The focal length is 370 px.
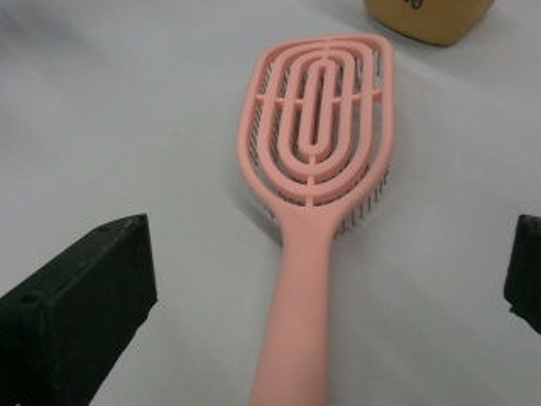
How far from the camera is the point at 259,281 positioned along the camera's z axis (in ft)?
0.57

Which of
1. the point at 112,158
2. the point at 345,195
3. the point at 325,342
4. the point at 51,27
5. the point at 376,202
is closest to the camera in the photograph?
the point at 325,342

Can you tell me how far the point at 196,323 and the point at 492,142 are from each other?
0.573 feet

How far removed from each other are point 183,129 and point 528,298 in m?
0.20

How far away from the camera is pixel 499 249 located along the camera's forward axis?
0.523ft

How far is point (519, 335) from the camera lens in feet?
0.46

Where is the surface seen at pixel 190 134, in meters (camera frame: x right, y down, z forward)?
(-0.048, -0.041, 0.225)

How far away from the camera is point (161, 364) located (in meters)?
0.16

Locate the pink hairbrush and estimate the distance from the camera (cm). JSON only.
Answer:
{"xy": [310, 170], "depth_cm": 16.2}

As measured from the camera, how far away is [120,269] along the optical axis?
3.12 inches

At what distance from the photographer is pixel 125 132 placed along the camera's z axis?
23.5 cm

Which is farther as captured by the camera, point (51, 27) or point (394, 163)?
point (51, 27)

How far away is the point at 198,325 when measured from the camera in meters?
0.17

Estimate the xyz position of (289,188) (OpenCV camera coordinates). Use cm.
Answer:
(0.9, -0.6, 16.1)

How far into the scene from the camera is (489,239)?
16.3 centimetres

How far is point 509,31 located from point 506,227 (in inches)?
5.62

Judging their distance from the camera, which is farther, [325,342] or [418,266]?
[418,266]

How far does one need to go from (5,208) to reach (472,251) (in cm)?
25.1
